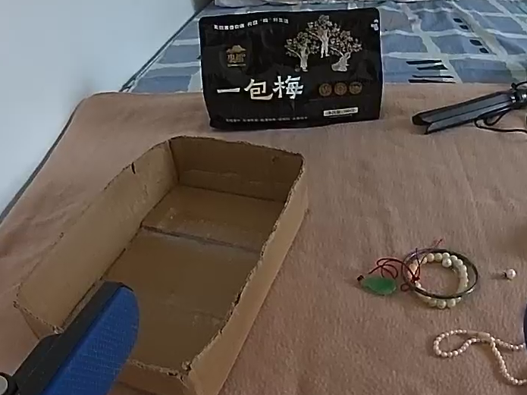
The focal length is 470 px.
Using depth, how far is the black bag @ x=291, y=69 from the box @ x=181, y=262?
29.5 centimetres.
How long is the black bag @ x=291, y=69?
23.5 centimetres.
Looking at the picture, what's the actual width of the black bag @ x=291, y=69?
15.4 centimetres.
